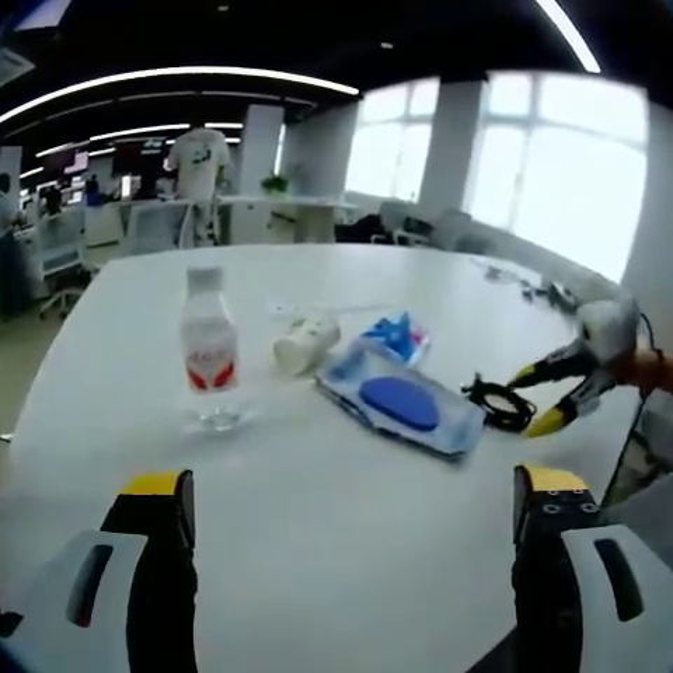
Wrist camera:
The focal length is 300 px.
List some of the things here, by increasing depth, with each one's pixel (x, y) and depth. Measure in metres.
clear plastic bottle: [208, 331], 0.236 m
black coiled cable: [516, 421], 0.358 m
blue wet wipes pack: [390, 398], 0.372 m
white paper cup: [307, 341], 0.392 m
office chair: [153, 227], 1.262 m
office chair: [450, 230], 2.100 m
office chair: [393, 215], 2.977 m
green potted plant: [276, 184], 3.276 m

